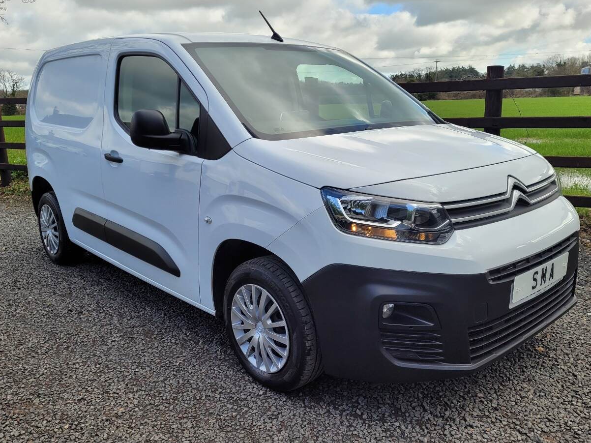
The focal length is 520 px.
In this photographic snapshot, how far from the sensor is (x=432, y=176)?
2224 millimetres

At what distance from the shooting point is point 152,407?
8.32 ft

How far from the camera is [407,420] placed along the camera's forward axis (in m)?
2.41

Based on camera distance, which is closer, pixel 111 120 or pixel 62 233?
pixel 111 120

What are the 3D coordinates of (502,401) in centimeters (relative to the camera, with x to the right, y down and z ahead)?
(99, 86, 252)

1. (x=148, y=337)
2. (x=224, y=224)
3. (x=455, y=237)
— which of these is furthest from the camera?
(x=148, y=337)

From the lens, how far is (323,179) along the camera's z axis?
7.19 feet

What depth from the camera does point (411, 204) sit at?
2.10 metres

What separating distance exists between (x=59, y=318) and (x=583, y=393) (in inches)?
127

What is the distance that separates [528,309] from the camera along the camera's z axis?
2.39m

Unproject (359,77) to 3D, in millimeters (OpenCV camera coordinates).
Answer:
(429, -968, 3492)

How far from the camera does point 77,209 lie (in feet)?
13.3

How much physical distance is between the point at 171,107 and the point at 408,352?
1880 millimetres

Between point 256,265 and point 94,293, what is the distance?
7.02ft

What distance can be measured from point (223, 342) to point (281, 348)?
81 cm

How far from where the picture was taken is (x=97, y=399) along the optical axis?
2608 mm

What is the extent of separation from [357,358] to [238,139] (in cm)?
118

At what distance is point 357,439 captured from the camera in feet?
7.50

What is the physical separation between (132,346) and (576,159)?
442cm

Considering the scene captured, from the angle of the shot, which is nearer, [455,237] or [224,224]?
[455,237]

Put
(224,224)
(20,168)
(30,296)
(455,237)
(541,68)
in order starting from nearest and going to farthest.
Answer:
(455,237) → (224,224) → (30,296) → (20,168) → (541,68)

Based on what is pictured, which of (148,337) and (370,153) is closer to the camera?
(370,153)

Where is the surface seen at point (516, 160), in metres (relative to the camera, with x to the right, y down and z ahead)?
(1.11, -0.31, 2.63)
